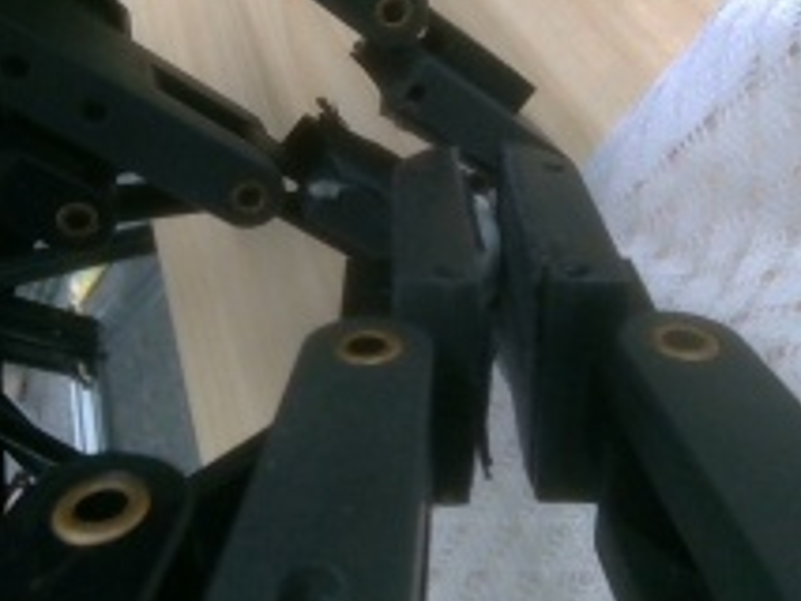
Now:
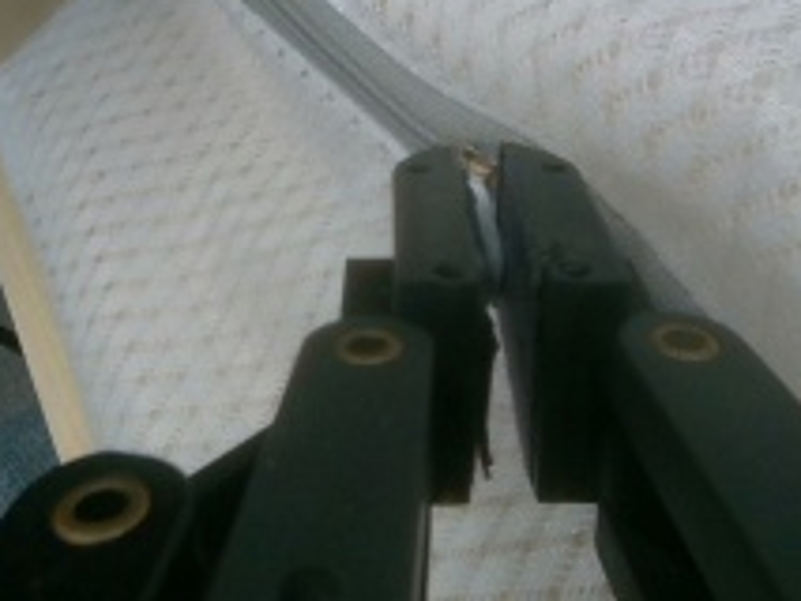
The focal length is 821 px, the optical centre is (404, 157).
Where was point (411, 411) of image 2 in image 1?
on the gripper
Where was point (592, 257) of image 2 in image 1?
on the gripper
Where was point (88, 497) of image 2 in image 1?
on the gripper
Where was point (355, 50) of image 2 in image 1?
out of view
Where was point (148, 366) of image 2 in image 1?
out of view
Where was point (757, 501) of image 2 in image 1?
on the gripper
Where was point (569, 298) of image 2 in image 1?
on the gripper
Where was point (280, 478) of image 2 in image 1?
on the gripper
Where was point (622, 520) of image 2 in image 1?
on the gripper
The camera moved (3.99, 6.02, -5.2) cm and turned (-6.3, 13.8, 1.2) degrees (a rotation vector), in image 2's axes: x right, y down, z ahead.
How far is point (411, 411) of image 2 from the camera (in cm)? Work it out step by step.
In image 1: it moves with the camera, so can't triangulate
Estimated depth ≈ 6.1 cm
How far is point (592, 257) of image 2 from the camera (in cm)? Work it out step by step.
In image 1: it moves with the camera, so can't triangulate
Estimated depth ≈ 7.5 cm
